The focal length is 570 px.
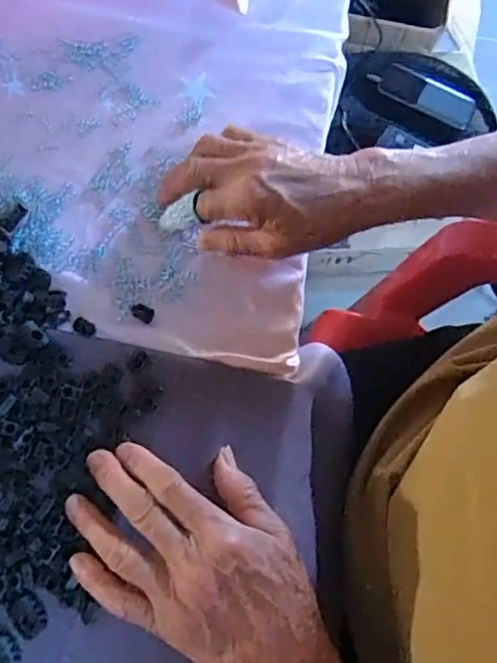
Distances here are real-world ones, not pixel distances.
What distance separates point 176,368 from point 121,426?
0.050 metres

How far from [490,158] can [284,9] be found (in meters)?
0.232

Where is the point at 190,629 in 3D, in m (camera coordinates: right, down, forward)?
(-0.032, 0.150, 0.315)

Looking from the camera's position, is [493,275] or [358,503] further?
[493,275]

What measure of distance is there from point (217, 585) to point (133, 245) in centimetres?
21.9

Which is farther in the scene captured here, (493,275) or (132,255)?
(493,275)

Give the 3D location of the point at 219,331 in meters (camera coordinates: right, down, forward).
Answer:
(-0.021, -0.002, 0.394)

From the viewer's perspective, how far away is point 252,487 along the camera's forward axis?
0.348m

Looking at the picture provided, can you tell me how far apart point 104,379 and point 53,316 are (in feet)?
0.188

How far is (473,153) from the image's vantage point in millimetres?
362

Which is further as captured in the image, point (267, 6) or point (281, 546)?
point (267, 6)

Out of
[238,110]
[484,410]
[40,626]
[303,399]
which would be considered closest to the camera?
[484,410]

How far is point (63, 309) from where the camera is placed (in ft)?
1.249

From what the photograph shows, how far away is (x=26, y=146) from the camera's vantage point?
0.413 m

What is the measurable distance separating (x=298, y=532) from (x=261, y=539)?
0.141 ft

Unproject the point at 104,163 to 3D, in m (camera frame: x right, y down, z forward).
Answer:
(-0.111, -0.129, 0.414)

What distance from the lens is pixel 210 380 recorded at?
379 millimetres

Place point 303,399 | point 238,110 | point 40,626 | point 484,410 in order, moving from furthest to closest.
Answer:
1. point 238,110
2. point 303,399
3. point 40,626
4. point 484,410

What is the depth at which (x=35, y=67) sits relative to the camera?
1.418ft

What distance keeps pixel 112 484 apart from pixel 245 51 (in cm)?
34.8

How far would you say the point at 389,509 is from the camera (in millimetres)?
368

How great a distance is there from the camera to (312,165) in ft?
1.153

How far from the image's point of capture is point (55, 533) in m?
0.344
